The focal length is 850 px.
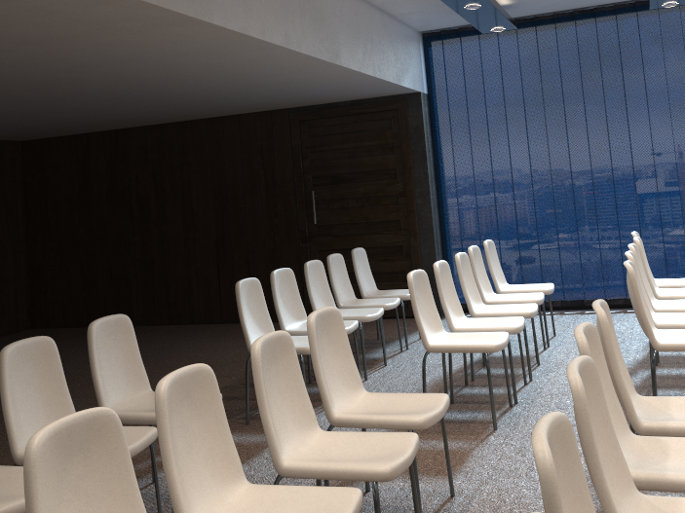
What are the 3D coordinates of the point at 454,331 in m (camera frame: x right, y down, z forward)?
(0.74, 0.48, 5.80)

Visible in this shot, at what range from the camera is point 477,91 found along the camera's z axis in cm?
927

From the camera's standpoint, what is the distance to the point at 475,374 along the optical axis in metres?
6.60

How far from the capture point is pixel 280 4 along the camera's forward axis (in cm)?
571

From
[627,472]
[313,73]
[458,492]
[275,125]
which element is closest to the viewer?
[627,472]

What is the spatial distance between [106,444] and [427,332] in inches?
128

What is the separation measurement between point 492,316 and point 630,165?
3409 mm

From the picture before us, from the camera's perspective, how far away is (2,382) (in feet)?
11.9

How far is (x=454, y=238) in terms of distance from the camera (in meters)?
9.52

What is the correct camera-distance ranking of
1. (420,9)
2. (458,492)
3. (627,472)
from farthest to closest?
1. (420,9)
2. (458,492)
3. (627,472)

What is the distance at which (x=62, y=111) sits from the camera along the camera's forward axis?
831 centimetres

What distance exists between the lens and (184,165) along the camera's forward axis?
1030cm

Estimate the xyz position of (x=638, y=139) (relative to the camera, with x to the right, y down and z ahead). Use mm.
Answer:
(3033, -1199, 8756)

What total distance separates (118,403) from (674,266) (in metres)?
6.31

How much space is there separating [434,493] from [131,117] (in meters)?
6.42

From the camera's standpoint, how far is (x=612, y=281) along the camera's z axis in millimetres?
9003

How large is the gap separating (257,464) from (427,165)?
202 inches

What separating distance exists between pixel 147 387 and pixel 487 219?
5.57 meters

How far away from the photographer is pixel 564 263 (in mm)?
9139

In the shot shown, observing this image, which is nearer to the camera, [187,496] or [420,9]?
[187,496]

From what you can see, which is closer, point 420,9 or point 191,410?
point 191,410

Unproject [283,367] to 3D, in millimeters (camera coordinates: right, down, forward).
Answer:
(-238, 433, 3498)

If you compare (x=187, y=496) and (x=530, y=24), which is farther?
(x=530, y=24)
